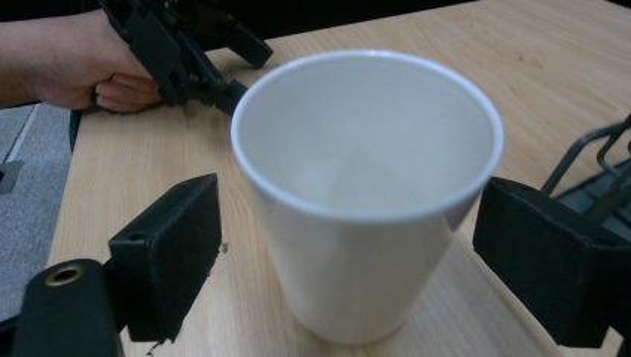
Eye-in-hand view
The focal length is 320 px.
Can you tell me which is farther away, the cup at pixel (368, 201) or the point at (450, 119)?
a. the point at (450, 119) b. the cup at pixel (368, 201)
b
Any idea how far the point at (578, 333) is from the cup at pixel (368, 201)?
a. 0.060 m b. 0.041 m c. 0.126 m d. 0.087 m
d
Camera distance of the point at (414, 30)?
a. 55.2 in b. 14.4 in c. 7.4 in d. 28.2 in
b
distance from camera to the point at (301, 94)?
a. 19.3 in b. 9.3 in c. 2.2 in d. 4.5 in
d
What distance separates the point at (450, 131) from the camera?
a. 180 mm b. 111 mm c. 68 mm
b
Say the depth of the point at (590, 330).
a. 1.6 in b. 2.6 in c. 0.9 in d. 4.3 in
b
